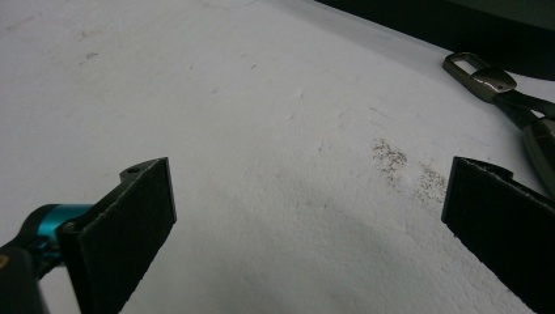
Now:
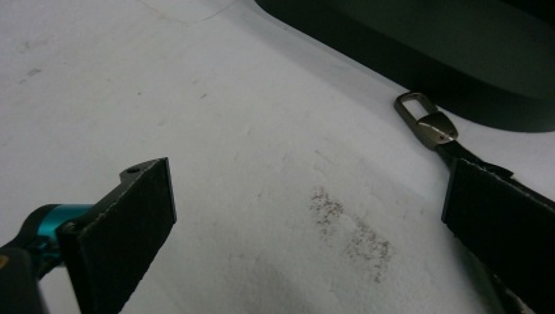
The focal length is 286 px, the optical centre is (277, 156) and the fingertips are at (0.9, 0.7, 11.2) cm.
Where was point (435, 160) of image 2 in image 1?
[494, 111]
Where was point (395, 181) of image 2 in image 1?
[456, 131]
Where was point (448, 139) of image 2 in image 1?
[506, 88]
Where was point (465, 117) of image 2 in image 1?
[518, 71]
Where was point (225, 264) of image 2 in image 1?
[293, 212]
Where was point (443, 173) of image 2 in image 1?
[504, 122]
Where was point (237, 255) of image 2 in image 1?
[305, 203]
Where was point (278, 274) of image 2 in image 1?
[349, 218]
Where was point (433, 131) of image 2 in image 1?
[487, 86]
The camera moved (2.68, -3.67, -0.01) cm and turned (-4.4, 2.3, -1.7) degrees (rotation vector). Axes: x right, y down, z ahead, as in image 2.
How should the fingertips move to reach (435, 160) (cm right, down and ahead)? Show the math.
Match in image 1: (494, 111)
Lens distortion: small
Without the rotation = (494, 111) rotated by (4.4, -2.3, 1.7) degrees = (481, 96)
Disparity in y = 96 - 160 = -64 px
Pixels from centre = 96 - 156 = -60 px
Depth = (focal length * move down - pixels from centre * move ahead) / disparity = (286 * (-3.67) - (-60) * (-0.01)) / (-64) = (-1049.62 - 0.6) / (-64) = -1050.22 / (-64) = 16.4 cm
Right of the camera = (x - centre x) * depth / focal length = (435 - 277) * 16.4 / 286 = 9.1 cm
Down from the camera = (y - centre y) * depth / focal length = (160 - 156) * 16.4 / 286 = 0.2 cm
From the fingertips = (right, down, depth) - fingertips = (9.1, 0.2, 16.4) - (0.9, 0.7, 11.2) = (8.2, -0.5, 5.2) cm
Would the fingertips close on that exact spot? no
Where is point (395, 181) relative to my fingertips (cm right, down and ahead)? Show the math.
Match in image 1: (456, 131)
Lens distortion: small
Without the rotation = (456, 131) rotated by (4.4, -2.3, 1.7) degrees = (443, 115)
Disparity in y = 115 - 181 = -66 px
Pixels from centre = 115 - 156 = -41 px
Depth = (focal length * move down - pixels from centre * move ahead) / disparity = (286 * (-3.67) - (-41) * (-0.01)) / (-66) = (-1049.62 - 0.41) / (-66) = -1050.03 / (-66) = 15.9 cm
Right of the camera = (x - centre x) * depth / focal length = (395 - 277) * 15.9 / 286 = 6.6 cm
Down from the camera = (y - centre y) * depth / focal length = (181 - 156) * 15.9 / 286 = 1.4 cm
From the fingertips = (right, down, depth) - fingertips = (6.6, 1.4, 15.9) - (0.9, 0.7, 11.2) = (5.7, 0.7, 4.7) cm
Would the fingertips close on that exact spot? no
